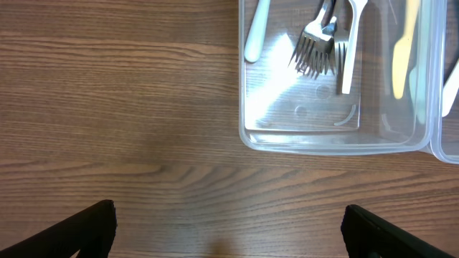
the yellow knife depth estimate = 30.6 centimetres
up-down alignment to the yellow knife, tool frame = 3.3 centimetres up
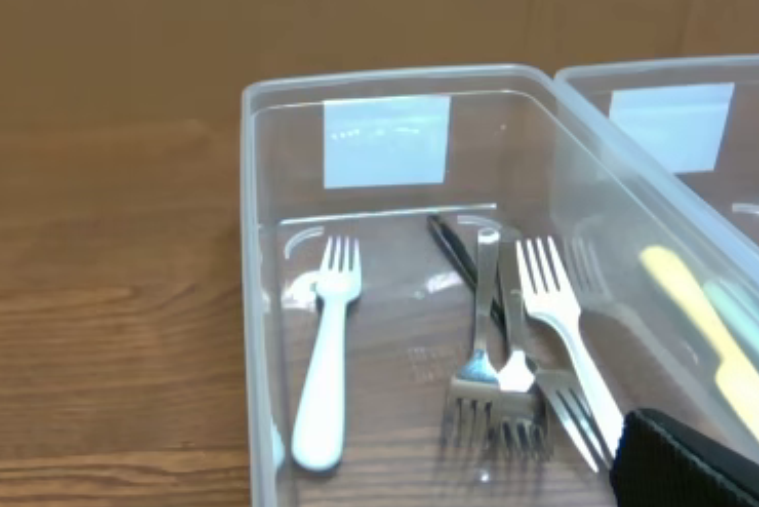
the white plastic fork located at (318, 425) depth estimate = 29.4 centimetres
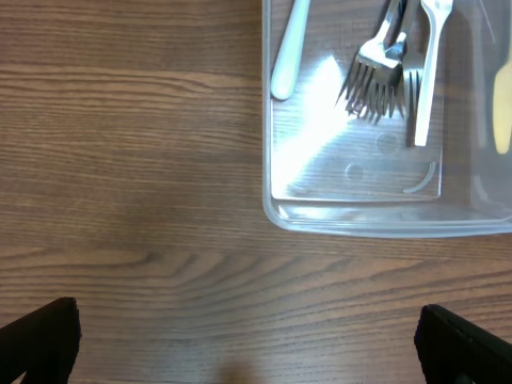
the yellow knife depth estimate = 31.5 centimetres
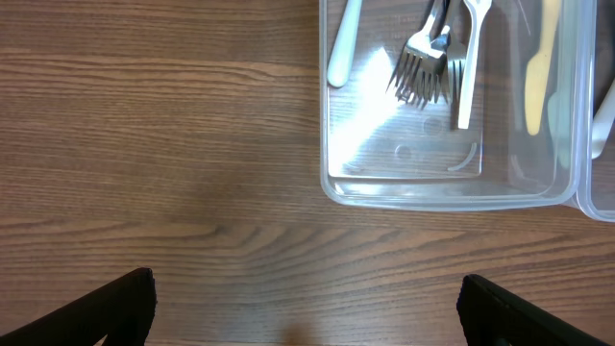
the yellow knife depth estimate = 31.0 centimetres
